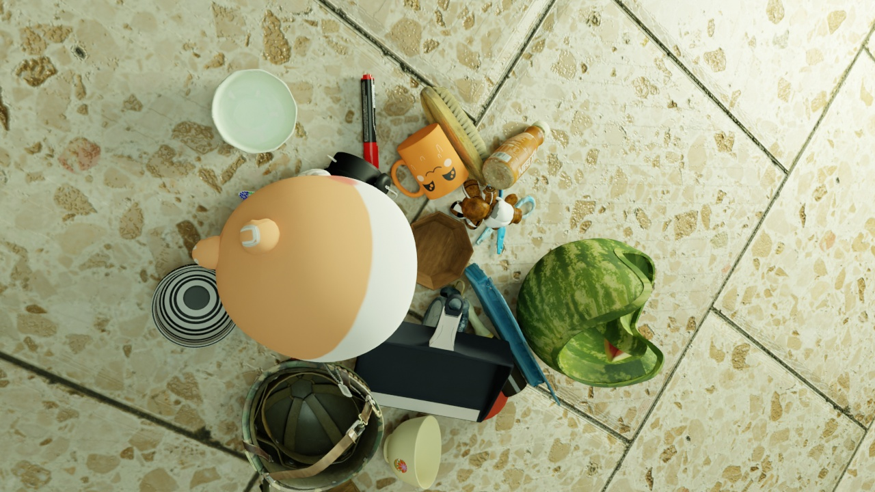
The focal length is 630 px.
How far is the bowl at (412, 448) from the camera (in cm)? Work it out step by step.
Opposite edges: (420, 416), (420, 488)
Real size ≈ 12.3 cm
Apparent size = 488 - 416 = 72 px
Depth = focal length * real size / apparent size = 630 * 12.3 / 72 = 107.6 cm
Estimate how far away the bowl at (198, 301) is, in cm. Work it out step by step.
Opposite edges: (175, 268), (205, 346)
Real size ≈ 12.1 cm
Apparent size = sqrt((205 - 175)^2 + (346 - 268)^2) = 84 px
Depth = focal length * real size / apparent size = 630 * 12.1 / 84 = 90.8 cm
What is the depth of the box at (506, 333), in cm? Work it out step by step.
Opposite edges: (476, 264), (555, 402)
Real size ≈ 26.7 cm
Apparent size = sqrt((555 - 476)^2 + (402 - 264)^2) = 159 px
Depth = focal length * real size / apparent size = 630 * 26.7 / 159 = 105.8 cm
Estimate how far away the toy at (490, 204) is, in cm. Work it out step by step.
Opposite edges: (450, 210), (521, 211)
Real size ≈ 12.0 cm
Apparent size = sqrt((521 - 450)^2 + (211 - 210)^2) = 71 px
Depth = focal length * real size / apparent size = 630 * 12.0 / 71 = 106.5 cm
